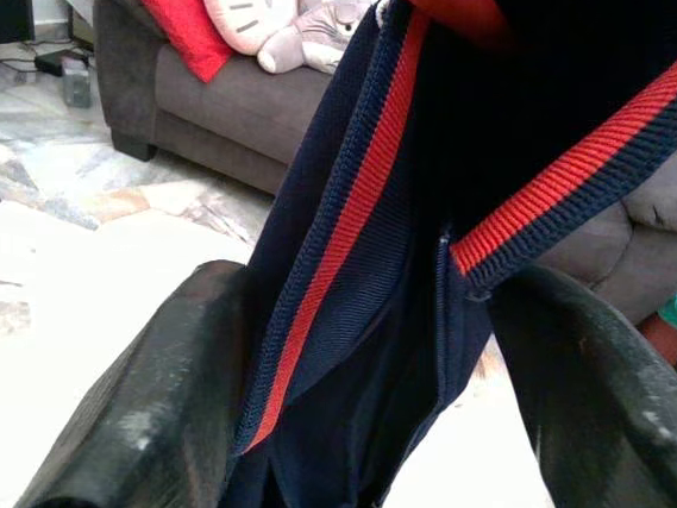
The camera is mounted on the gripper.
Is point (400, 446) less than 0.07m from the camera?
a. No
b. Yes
a
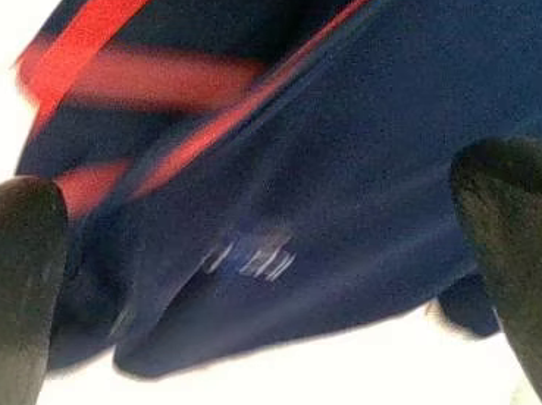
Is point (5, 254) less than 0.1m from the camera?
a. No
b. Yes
b
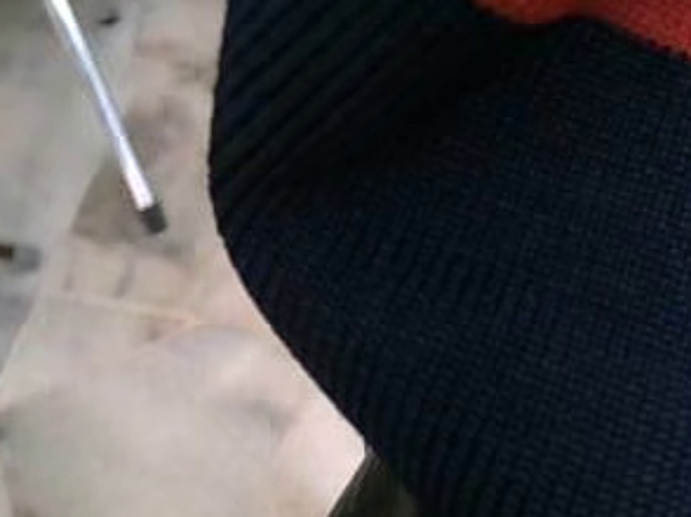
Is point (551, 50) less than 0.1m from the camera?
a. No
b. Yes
b
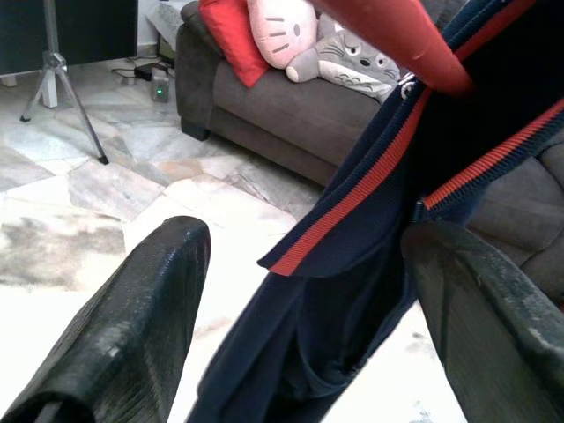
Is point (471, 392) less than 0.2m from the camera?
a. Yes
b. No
a
